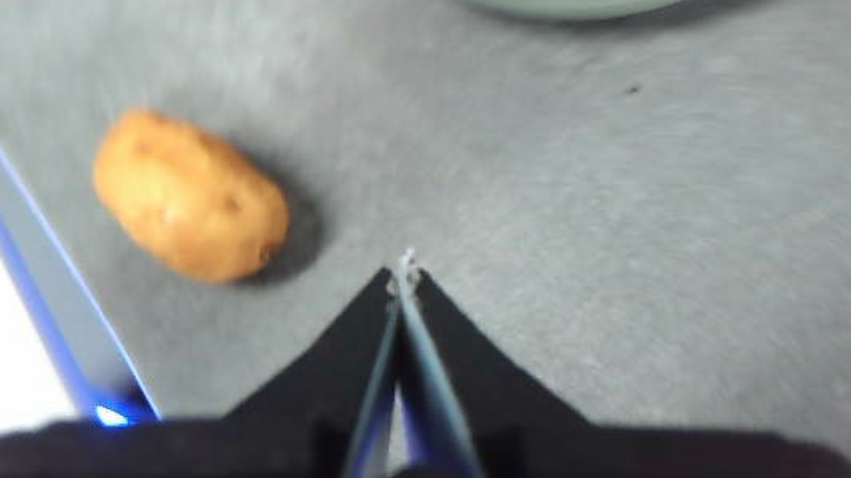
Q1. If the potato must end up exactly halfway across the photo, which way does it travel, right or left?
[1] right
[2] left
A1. 1

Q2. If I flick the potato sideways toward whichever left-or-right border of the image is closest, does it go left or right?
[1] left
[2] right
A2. 1

